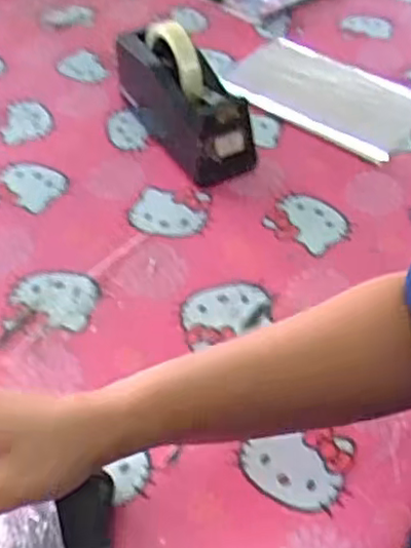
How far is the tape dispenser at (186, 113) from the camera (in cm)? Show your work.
Edges: (123, 32), (245, 173)
Actual size: about 21.0 cm
Size in the image = sqrt((245 - 123)^2 + (173 - 32)^2) = 186 px
Focal length: about 670 px
Distance from the camera = focal length * actual size / size in the image = 670 * 21.0 / 186 = 75.6 cm
